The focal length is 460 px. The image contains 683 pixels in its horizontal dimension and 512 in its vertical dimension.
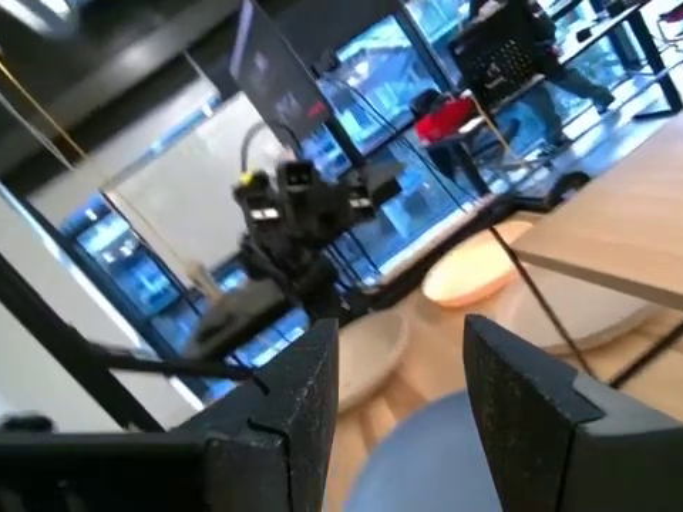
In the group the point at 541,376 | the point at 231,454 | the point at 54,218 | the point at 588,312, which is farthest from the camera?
the point at 54,218

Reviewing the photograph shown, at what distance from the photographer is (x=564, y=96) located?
303.4 centimetres

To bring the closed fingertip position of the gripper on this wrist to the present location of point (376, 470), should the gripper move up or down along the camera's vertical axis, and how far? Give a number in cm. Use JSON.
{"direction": "down", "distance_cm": 17.7}

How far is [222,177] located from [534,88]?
2145 millimetres

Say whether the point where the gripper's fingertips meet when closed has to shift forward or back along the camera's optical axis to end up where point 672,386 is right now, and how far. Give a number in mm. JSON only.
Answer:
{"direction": "forward", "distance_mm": 218}

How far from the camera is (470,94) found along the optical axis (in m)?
2.40

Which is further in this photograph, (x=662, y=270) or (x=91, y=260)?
(x=91, y=260)

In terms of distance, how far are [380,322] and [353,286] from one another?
135 millimetres

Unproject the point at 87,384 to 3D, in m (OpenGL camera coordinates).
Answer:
(-0.398, -0.202, -0.731)

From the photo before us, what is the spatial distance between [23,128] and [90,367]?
3142 mm

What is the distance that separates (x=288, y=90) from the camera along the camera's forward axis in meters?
1.17

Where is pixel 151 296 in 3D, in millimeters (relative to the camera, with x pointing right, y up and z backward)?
(-1406, -301, -3463)

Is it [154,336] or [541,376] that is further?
[154,336]

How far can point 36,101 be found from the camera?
3.11 m

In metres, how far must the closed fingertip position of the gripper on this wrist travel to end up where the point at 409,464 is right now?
0.35

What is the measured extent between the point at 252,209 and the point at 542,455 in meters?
0.55

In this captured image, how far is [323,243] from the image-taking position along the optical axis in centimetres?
64.8

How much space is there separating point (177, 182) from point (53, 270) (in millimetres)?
996

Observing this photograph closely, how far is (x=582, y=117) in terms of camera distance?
307.1cm

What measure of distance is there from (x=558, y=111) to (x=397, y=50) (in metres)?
1.28

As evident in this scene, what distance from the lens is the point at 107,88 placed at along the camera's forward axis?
317.0cm

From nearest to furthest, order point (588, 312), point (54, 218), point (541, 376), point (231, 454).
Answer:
point (231, 454) → point (541, 376) → point (588, 312) → point (54, 218)

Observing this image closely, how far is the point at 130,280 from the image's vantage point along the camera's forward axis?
3.43m

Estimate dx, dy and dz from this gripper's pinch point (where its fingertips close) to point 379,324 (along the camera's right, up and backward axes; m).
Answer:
(0.046, -0.089, -0.614)

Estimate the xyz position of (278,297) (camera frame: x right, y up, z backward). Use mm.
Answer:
(-150, -101, -1113)

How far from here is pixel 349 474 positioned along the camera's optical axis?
48.1 cm

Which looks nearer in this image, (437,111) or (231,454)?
(231,454)
